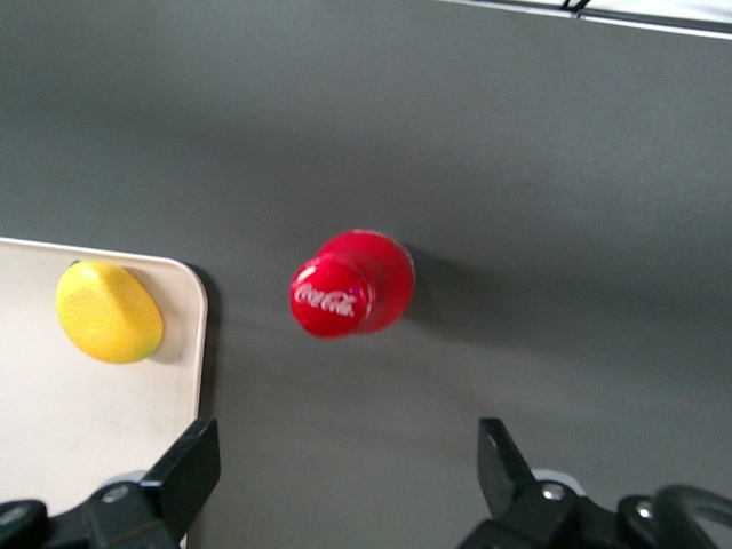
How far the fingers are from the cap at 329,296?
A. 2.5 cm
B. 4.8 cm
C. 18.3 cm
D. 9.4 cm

B.

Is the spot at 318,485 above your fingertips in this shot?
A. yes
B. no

B.

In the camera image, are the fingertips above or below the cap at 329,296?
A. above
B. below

B.

